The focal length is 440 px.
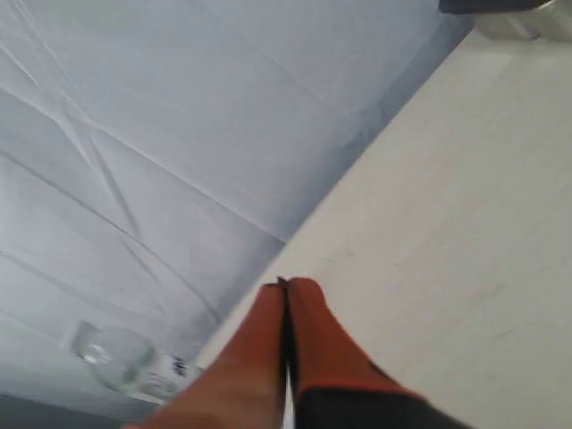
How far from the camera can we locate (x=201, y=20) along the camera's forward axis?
0.62 meters

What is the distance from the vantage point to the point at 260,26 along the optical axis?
638 mm

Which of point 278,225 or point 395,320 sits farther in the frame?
point 278,225

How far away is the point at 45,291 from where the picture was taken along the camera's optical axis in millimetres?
781

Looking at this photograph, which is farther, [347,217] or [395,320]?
[347,217]

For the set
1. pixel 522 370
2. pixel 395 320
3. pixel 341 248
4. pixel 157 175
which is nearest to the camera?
pixel 522 370

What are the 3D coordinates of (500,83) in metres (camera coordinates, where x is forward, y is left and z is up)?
(0.504, -0.245, 0.128)

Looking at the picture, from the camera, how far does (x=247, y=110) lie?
0.69m

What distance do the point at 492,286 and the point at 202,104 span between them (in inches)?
19.10

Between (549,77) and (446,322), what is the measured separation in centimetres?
26.8

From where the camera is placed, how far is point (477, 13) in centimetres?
51.0

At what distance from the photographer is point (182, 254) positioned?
0.79 metres

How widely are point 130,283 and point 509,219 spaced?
2.109 feet

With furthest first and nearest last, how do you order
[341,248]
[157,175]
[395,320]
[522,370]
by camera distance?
[157,175] → [341,248] → [395,320] → [522,370]

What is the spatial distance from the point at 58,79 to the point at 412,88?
53.2 centimetres

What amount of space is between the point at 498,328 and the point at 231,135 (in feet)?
1.60

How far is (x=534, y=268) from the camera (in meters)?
0.33

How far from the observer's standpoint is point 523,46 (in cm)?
51.2

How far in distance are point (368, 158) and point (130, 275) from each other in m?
0.46

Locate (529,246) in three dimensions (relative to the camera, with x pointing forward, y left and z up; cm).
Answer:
(34.8, -19.1, -3.9)

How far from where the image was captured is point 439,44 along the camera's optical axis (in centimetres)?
68.2

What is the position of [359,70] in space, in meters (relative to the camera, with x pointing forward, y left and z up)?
(0.685, -0.116, 0.196)

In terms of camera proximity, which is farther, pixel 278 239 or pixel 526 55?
pixel 278 239
